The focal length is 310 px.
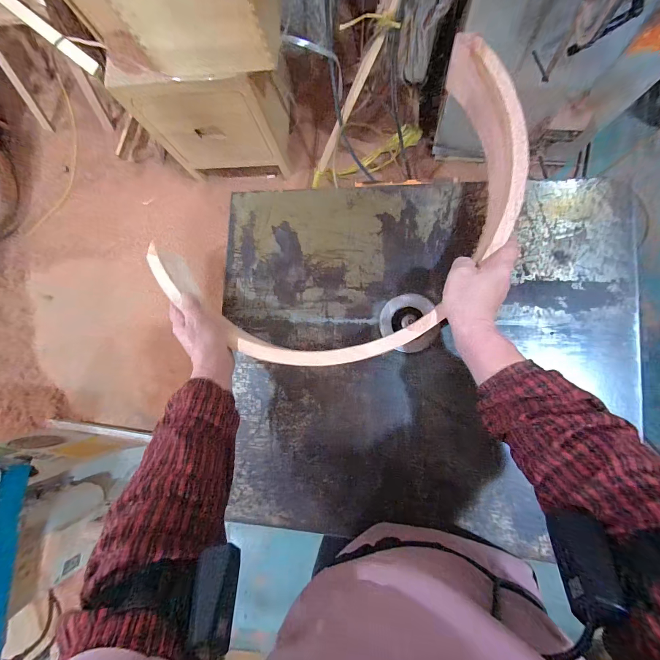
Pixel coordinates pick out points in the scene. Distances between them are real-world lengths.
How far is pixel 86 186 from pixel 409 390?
191.6 centimetres

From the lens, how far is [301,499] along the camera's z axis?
19.60 inches

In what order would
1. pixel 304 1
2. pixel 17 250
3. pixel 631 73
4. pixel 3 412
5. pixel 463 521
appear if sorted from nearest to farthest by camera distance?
pixel 463 521 < pixel 631 73 < pixel 304 1 < pixel 3 412 < pixel 17 250

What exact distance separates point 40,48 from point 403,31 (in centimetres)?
184.1

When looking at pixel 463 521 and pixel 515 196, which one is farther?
pixel 463 521

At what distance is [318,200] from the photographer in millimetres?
534

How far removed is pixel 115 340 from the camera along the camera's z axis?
148.9 centimetres

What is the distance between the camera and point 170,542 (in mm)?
279

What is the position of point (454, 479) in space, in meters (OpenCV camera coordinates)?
(0.187, 0.224, 0.466)

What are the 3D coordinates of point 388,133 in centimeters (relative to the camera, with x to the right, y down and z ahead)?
(23.8, -79.5, 125.5)

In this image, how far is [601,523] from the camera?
0.813 feet

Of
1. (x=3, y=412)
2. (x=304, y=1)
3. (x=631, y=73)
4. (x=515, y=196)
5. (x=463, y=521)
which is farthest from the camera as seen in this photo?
(x=3, y=412)

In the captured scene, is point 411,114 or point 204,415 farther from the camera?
point 411,114

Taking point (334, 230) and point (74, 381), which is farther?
point (74, 381)

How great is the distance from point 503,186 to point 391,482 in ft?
1.51

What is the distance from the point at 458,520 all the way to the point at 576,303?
0.37m

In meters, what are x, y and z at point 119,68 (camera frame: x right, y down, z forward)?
(-0.630, -0.780, 0.929)

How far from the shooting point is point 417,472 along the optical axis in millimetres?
477

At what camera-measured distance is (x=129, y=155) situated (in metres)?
1.49

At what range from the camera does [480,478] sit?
18.04 inches

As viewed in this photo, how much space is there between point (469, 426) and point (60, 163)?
2.28m

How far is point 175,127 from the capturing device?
110.3 centimetres

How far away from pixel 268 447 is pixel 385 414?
20.1 centimetres
